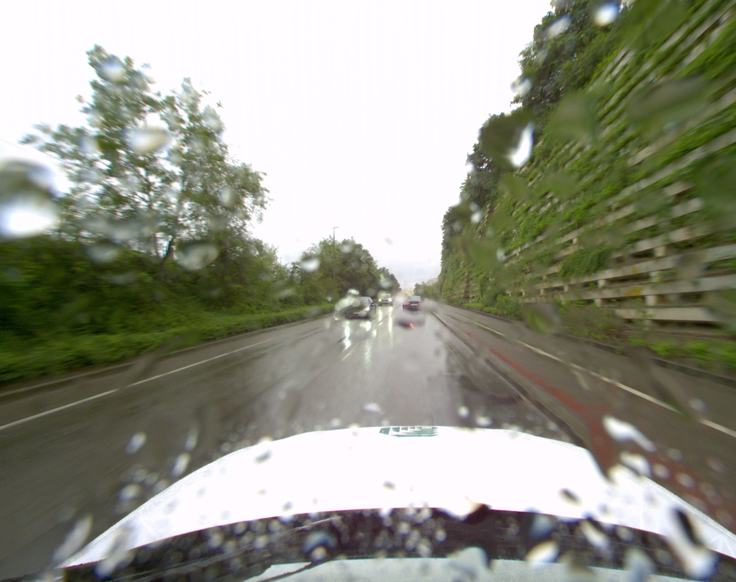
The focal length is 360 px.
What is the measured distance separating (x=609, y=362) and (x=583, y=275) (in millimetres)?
6013

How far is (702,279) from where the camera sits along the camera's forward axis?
6.40 m

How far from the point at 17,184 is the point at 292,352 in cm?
657

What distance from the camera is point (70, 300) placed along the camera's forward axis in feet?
29.3

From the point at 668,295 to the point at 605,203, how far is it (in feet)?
12.7

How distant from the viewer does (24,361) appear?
6516 millimetres

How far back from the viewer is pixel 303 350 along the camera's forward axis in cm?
978

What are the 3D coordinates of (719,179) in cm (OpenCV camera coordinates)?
(694, -218, 633)

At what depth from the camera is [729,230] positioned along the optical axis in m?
6.24

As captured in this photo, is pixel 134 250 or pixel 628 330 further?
pixel 134 250

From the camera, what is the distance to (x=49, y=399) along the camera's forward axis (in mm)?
5873

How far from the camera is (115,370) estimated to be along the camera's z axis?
7.64 m

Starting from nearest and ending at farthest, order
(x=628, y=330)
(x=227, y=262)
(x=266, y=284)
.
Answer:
(x=628, y=330)
(x=227, y=262)
(x=266, y=284)

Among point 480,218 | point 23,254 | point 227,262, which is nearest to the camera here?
point 23,254

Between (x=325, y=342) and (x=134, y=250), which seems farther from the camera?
(x=325, y=342)

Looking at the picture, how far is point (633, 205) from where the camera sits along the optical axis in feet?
30.4

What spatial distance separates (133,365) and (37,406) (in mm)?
2638

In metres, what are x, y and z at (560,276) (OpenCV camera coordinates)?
(7.37, -0.53, 12.87)

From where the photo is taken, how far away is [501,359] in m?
7.06

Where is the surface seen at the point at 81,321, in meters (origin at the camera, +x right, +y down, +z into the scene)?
(-6.38, 0.68, 8.74)

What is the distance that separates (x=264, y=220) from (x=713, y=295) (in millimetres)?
17009

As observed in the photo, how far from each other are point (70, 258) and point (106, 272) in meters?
1.01

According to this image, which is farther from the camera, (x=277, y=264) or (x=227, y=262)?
(x=277, y=264)
